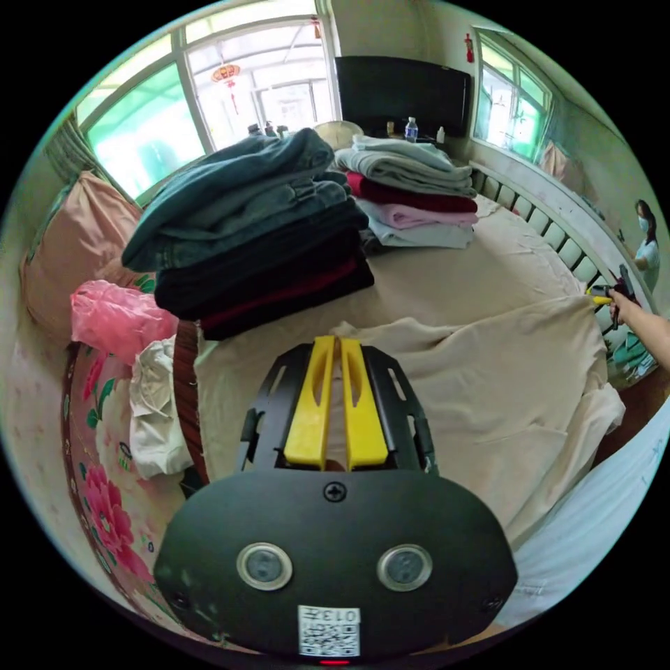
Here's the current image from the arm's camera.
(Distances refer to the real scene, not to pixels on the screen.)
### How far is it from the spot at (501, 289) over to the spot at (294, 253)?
46.1 cm

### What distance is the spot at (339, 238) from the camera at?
28.3 cm

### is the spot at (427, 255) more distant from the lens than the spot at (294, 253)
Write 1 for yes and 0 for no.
1

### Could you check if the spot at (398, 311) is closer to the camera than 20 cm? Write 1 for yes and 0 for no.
0

